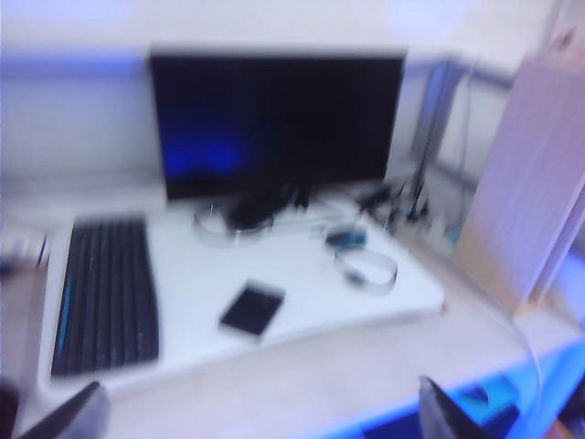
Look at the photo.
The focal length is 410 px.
estimated width of the dark slab: 3.1 inches
